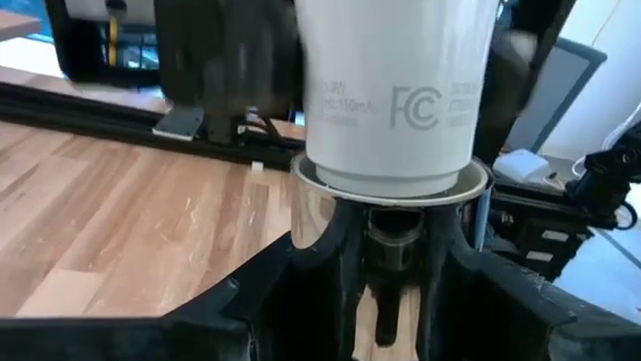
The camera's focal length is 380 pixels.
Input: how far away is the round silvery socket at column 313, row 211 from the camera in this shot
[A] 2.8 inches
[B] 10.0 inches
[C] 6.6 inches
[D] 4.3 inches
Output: A
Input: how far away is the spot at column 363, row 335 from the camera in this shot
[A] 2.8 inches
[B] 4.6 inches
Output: A
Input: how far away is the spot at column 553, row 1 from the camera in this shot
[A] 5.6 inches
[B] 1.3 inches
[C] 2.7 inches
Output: A
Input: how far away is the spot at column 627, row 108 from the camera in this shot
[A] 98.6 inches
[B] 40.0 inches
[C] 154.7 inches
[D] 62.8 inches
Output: A
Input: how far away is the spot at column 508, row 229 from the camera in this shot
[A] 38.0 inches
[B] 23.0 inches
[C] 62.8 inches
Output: B
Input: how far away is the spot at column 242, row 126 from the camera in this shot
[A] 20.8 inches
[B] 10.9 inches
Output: A
